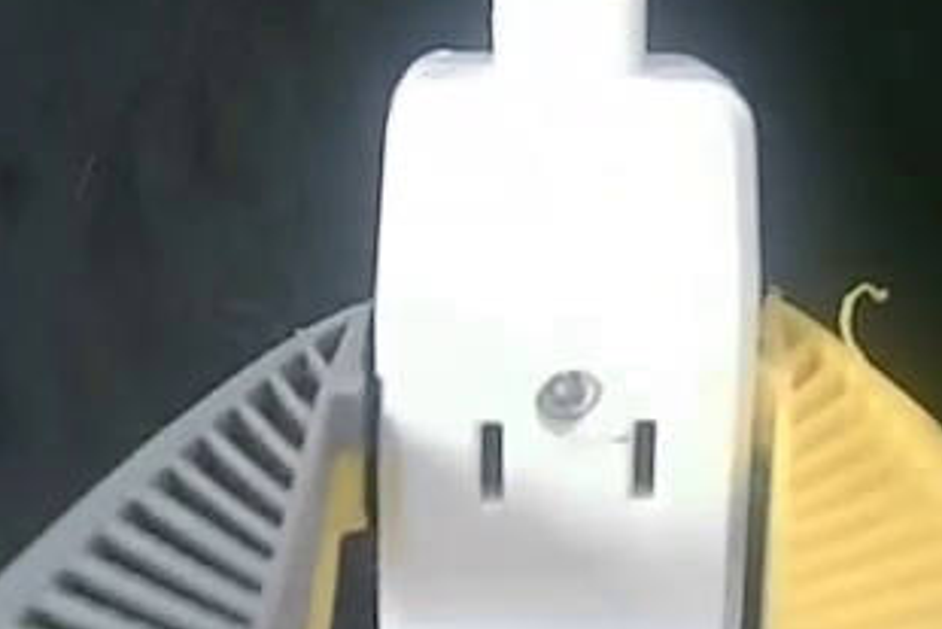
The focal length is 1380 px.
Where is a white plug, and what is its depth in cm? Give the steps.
Position in the image: (572, 274)
Endpoints: (375, 325), (755, 325)
Size in the image = 755 − 375 = 380 px
True size ≈ 3.1 cm
Depth = focal length × true size / size in the image = 1380 × 3.1 / 380 = 11.3 cm
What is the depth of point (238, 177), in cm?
14.9
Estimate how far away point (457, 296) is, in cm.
11.3
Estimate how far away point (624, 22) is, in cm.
11.3
